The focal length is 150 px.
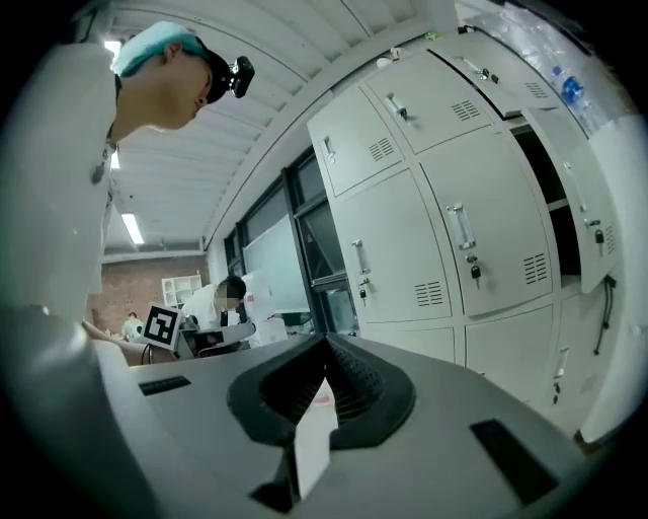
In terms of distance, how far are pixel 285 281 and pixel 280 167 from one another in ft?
4.82

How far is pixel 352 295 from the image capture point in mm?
506

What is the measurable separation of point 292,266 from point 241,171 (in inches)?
58.84

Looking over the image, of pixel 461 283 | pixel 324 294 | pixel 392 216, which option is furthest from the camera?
pixel 324 294

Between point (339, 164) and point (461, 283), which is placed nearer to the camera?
point (461, 283)

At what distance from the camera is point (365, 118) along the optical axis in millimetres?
415

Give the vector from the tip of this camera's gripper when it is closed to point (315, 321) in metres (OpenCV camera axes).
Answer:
(-0.092, 0.625, 1.417)

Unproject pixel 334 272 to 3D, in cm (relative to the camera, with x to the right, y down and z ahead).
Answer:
(9.8, 15.0, 151.6)

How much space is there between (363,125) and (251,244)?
2.52 m

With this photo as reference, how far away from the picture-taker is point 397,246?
0.40 metres

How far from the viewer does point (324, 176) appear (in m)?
0.55

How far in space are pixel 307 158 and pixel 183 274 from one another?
3894 millimetres

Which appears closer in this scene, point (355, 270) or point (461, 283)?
point (461, 283)

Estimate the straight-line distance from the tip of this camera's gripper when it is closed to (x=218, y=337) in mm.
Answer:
199

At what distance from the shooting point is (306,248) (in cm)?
161.4

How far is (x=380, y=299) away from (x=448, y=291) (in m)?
0.19

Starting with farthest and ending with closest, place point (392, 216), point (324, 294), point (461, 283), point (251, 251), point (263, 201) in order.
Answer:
1. point (251, 251)
2. point (263, 201)
3. point (324, 294)
4. point (392, 216)
5. point (461, 283)

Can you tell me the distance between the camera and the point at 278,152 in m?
1.47

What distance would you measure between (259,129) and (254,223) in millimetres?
1503

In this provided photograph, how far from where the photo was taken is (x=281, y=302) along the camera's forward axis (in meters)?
2.06

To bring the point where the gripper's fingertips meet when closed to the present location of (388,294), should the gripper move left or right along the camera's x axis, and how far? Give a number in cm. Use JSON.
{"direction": "right", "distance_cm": 19.6}

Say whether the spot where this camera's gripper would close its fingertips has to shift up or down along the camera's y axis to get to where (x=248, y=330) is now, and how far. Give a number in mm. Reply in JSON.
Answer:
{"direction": "down", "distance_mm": 80}

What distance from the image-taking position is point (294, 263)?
1828 millimetres

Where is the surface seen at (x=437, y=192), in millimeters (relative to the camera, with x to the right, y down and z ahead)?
(289, -167, 320)

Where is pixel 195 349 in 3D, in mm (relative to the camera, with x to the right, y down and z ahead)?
(-200, 143, 172)

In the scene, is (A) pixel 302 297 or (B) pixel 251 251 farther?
(B) pixel 251 251

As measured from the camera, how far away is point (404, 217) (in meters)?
0.38
